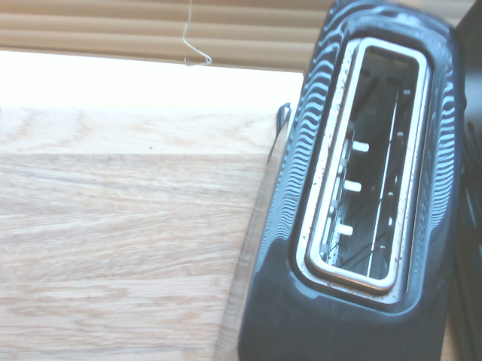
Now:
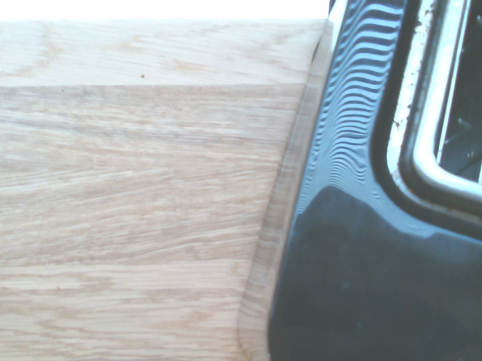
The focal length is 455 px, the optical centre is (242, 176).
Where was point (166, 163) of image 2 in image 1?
[167, 208]
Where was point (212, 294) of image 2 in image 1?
[200, 300]
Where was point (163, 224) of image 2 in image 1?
[165, 251]
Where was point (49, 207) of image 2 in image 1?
[82, 239]
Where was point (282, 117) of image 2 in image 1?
[249, 177]
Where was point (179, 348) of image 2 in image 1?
[177, 338]
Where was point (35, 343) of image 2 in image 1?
[71, 336]
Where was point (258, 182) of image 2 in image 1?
[233, 221]
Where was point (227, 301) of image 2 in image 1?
[211, 305]
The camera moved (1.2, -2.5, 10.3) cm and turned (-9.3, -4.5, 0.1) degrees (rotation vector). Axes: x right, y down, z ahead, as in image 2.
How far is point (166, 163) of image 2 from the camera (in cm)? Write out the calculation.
Match in image 1: (167, 208)
Lens distortion: small
With the camera's turn undone = (167, 208) rotated by (9.3, 4.5, -0.1) degrees = (203, 134)
Shift in x = 203 - 166 = 37 px
Pixels from centre = 203 - 242 = -39 px
Depth = (focal length × move right - pixels from centre × move ahead) / shift = (455 × 1.2 - (-39) × 10.3) / 37 = (546 - (-401.7)) / 37 = 947.7 / 37 = 25.6 cm
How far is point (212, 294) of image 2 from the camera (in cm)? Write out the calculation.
Match in image 1: (200, 300)
Lens distortion: small
With the camera's turn undone = (200, 300) rotated by (9.3, 4.5, -0.1) degrees = (237, 223)
Shift in y = 223 - 294 = -71 px
Pixels from centre = 223 - 176 = 47 px
Depth = (focal length × move down - pixels from centre × move ahead) / shift = (455 × (-2.5) - 47 × 10.3) / (-71) = (-1137.5 - 484.1) / (-71) = -1621.6 / (-71) = 22.8 cm
